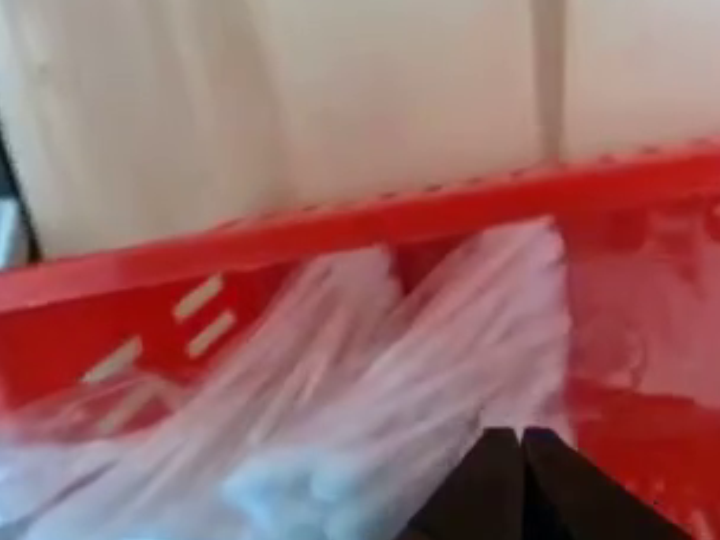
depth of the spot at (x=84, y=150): 15 centimetres
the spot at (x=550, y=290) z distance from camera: 12 centimetres
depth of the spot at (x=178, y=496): 10 centimetres
